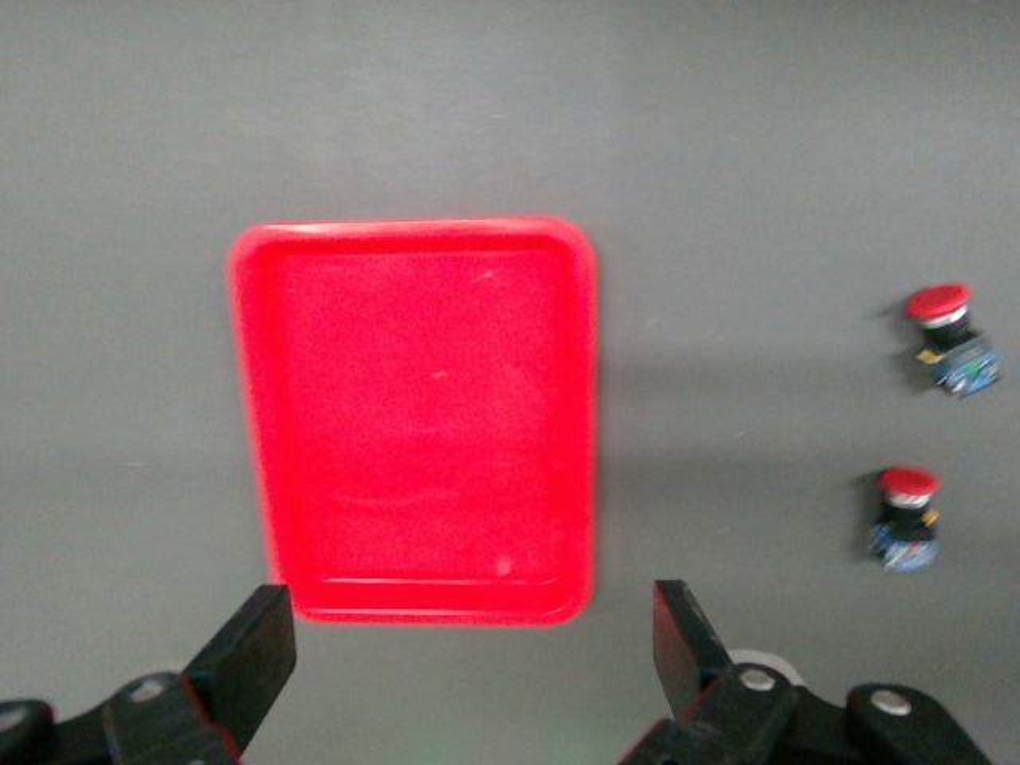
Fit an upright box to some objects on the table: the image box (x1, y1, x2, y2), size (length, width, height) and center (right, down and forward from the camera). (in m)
- small bottle with red cap: [907, 284, 999, 398]; [0.084, 0.045, 0.035]; [0.318, -0.032, 0.447] m
- small bottle with red cap: [870, 465, 940, 572]; [0.081, 0.046, 0.033]; [0.312, 0.107, 0.485] m

